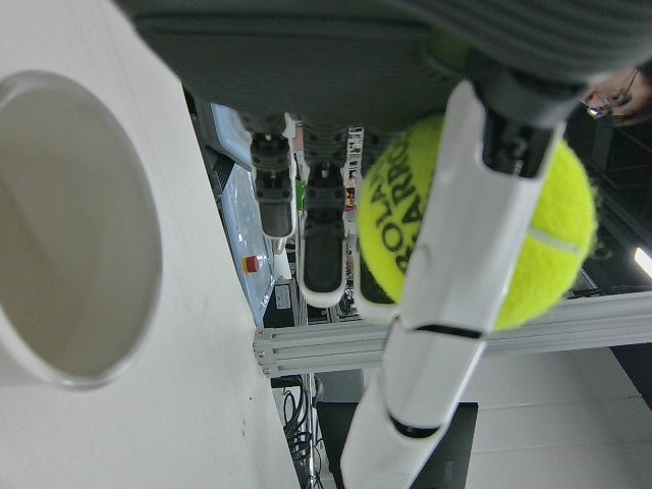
Depth check: which is nearer the camera, the spot at pixel [501, 327] or the spot at pixel [151, 235]? Answer in a sentence. That would be the spot at pixel [501, 327].
How far off is the spot at pixel [151, 235] from the ball at [550, 255], in centimeters? Answer in a sentence. I get 17 centimeters.
Distance of the spot at pixel [130, 26] relative to the spot at pixel [401, 16], in centimeters? Answer in a sentence. That's roughly 38 centimeters.
How far does the ball at [550, 255] lie from the point of view of this shot, in centimeters? Answer in a sentence. It's 9 centimeters away.
depth of the spot at pixel [129, 25]
Report lengths in centimeters. Answer in a sentence. It's about 38 centimeters away.
The spot at pixel [10, 468] is less than 9.1 centimeters from camera, true? Return a boolean. false
Does the spot at pixel [439, 60] lie beyond 14 centimeters of the camera? Return a boolean. false
Give me the range from the camera to the spot at pixel [401, 16]. Report lengths in centimeters. Tell me briefly. Looks like 7 centimeters.
